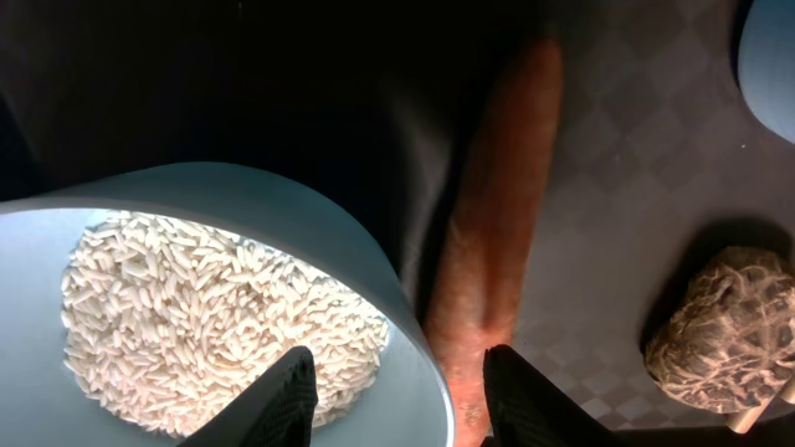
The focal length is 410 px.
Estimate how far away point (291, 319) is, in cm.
11.7
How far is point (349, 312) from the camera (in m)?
0.118
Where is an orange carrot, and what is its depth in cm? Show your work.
Location: (470, 322)
Opposite edges: (448, 230), (528, 249)
Apparent size = √((528 − 448)² + (249 − 230)²) = 82 px
Physical size ≈ 2.1 cm
Depth = focal length × physical size / apparent size = 410 × 2.1 / 82 = 10.5 cm
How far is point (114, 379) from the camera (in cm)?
11.7
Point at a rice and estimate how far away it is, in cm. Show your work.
Location: (191, 303)
Opposite edges: (64, 296), (370, 383)
Apparent size = √((370 − 64)² + (383 − 296)²) = 318 px
Physical size ≈ 9.1 cm
Depth = focal length × physical size / apparent size = 410 × 9.1 / 318 = 11.7 cm
